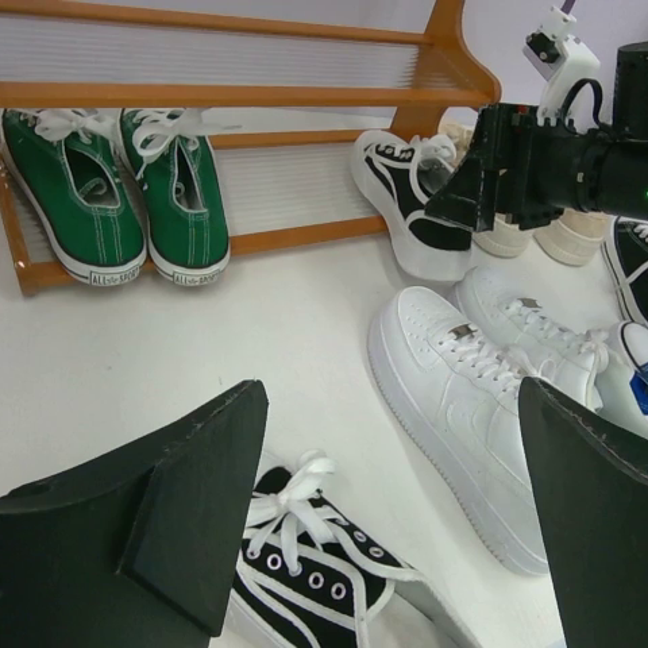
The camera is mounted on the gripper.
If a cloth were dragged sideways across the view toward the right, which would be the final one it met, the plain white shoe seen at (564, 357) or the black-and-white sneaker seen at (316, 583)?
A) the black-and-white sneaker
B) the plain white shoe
B

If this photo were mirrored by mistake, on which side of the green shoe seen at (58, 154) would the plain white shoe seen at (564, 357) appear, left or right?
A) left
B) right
A

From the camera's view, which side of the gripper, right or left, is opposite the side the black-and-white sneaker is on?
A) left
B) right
B

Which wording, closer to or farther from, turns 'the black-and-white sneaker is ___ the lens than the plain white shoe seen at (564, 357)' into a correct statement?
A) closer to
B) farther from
A

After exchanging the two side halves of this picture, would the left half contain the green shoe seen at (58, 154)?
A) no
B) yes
A

